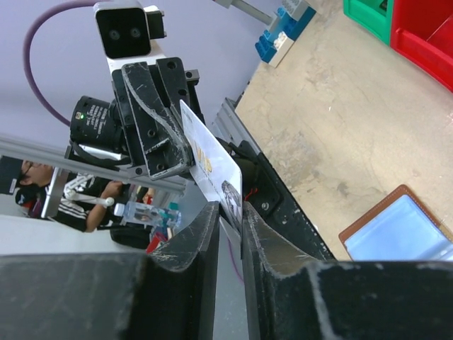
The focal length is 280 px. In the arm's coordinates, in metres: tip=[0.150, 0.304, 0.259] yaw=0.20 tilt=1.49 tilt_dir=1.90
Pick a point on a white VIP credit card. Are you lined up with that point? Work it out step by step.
White VIP credit card: pixel (217, 176)
Where the gripper would land if lowered vertically: (443, 264)
Error right in the image ≈ 0.016 m (measured parallel to the ground, though from here the point appears left of the landing spot)
Error up in the image ≈ 0.006 m
Image right, in the arm's axes = (cos(yaw), sin(yaw)) = (cos(0.20), sin(0.20)) = (0.980, 0.199)
Image up, in the arm's axes = (-sin(yaw), cos(yaw)) = (-0.199, 0.980)
Move = error right · image right + error up · image up = 0.016 · (0.980, 0.199) + 0.006 · (-0.199, 0.980) = (0.014, 0.009) m
New position = tip + move = (0.150, 0.304) + (0.014, 0.009) = (0.164, 0.313) m
Length of the move = √(0.014² + 0.009²) = 0.017 m
Lined up (within 0.02 m)? 0.017 < 0.02, so yes
